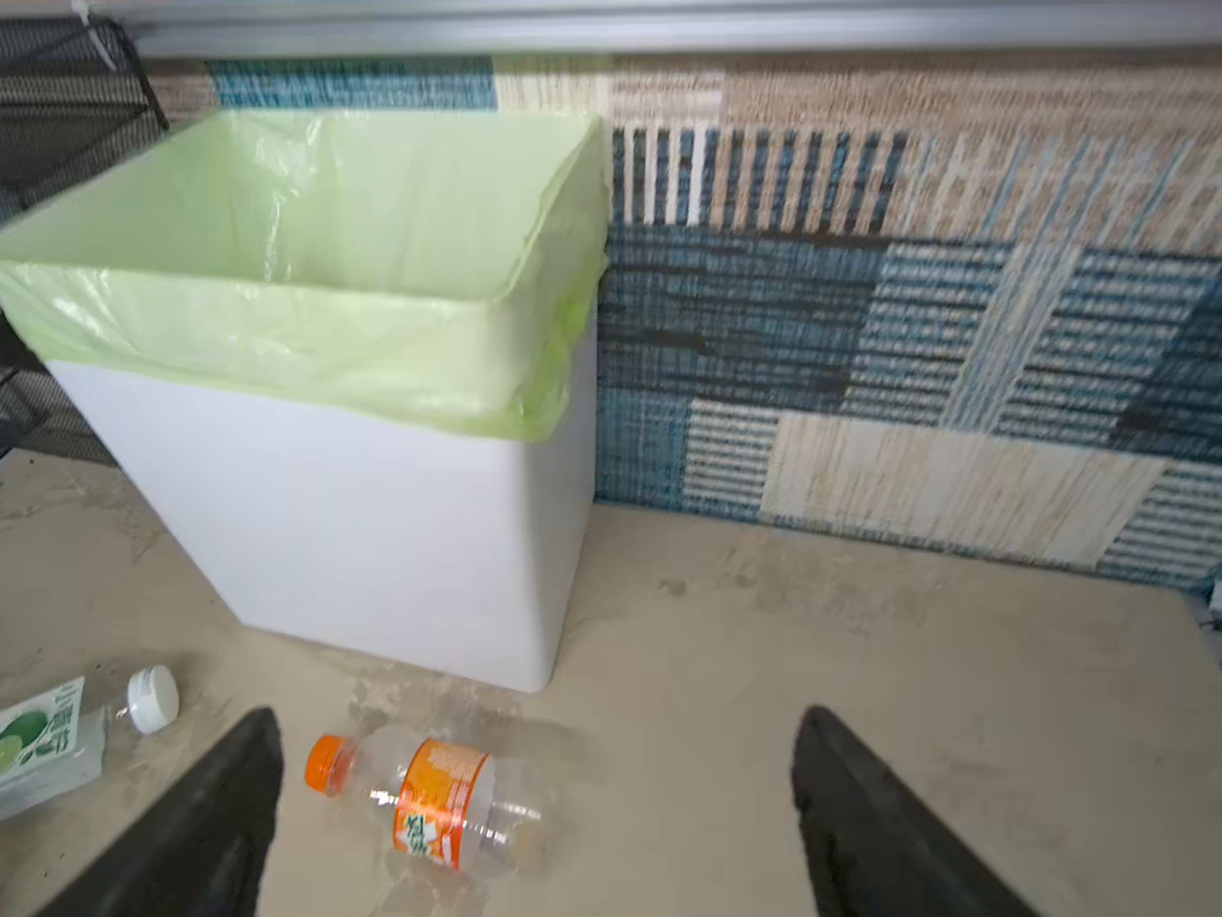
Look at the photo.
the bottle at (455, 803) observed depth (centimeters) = 34.9
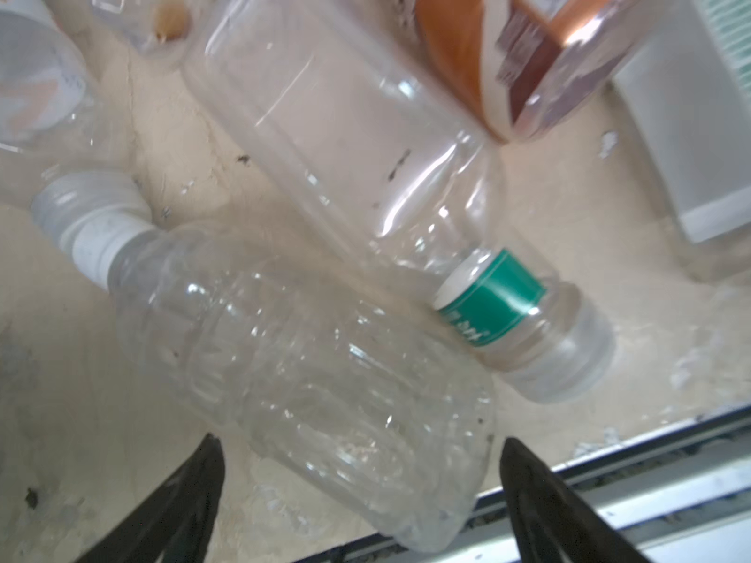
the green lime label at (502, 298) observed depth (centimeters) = 9.9
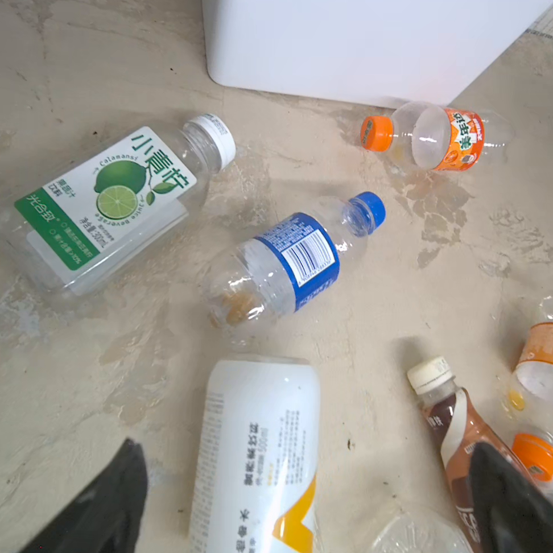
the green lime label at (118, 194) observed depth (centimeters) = 24.1
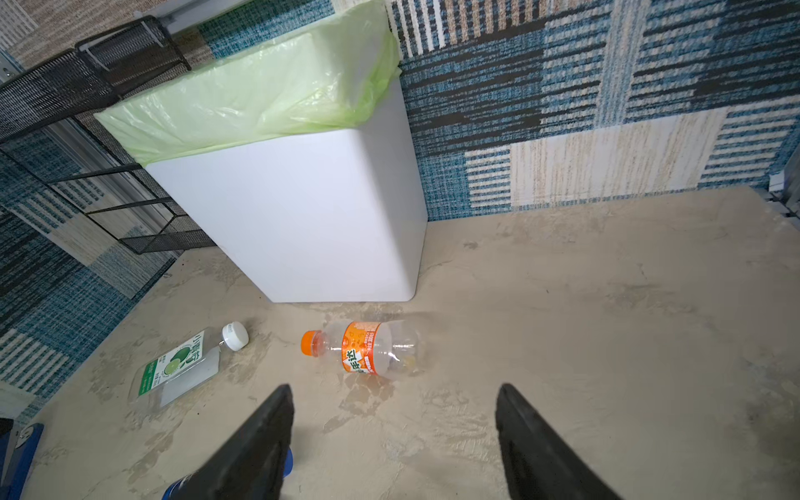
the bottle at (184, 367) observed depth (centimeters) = 40.0
